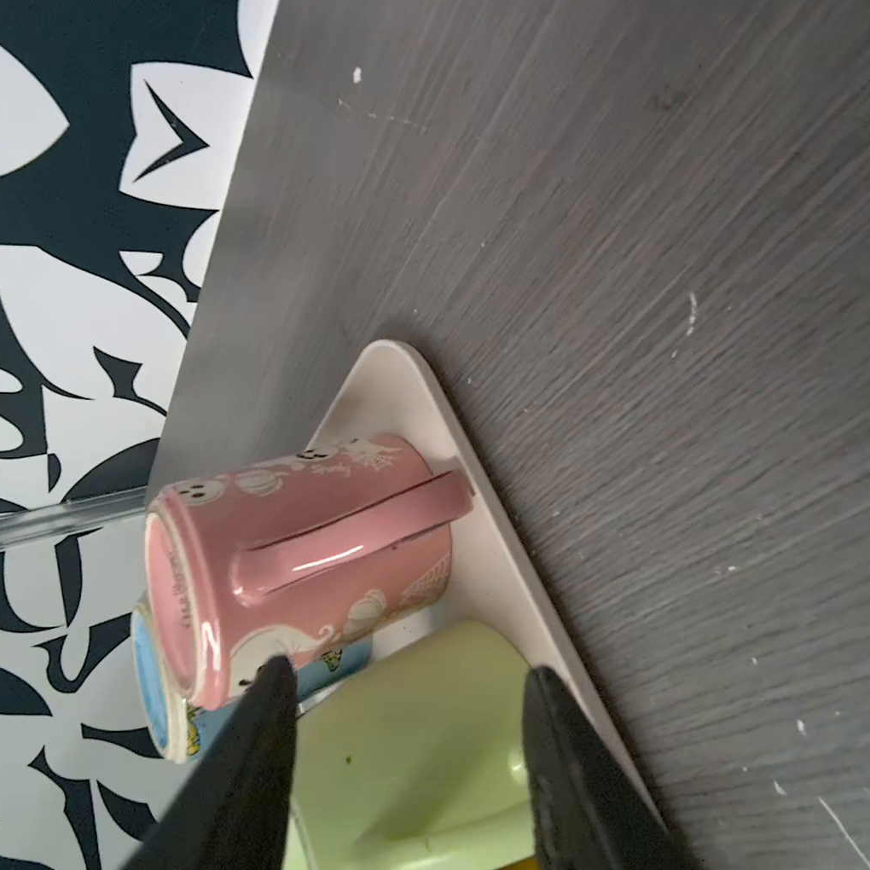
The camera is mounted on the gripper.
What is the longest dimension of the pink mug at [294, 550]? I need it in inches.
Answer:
5.4
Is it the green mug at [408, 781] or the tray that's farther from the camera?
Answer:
tray
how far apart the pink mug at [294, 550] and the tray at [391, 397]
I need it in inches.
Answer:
4.1
